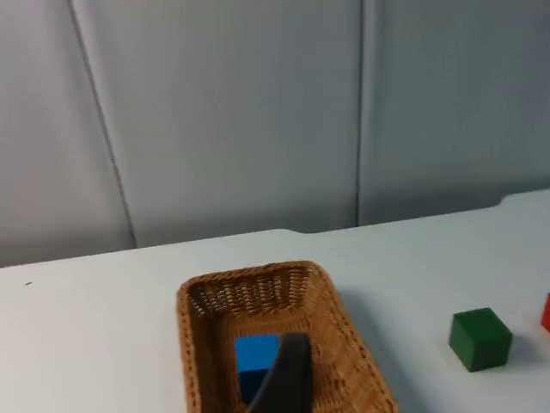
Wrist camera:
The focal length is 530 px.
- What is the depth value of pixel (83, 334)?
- 706 mm
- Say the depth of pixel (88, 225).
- 893 mm
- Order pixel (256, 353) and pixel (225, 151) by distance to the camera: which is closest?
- pixel (256, 353)
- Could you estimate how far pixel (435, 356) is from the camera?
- 648 mm
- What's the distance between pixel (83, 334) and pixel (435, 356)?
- 454 mm
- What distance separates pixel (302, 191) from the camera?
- 926 mm
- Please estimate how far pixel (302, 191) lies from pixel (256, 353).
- 404 mm
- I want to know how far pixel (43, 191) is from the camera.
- 843 mm
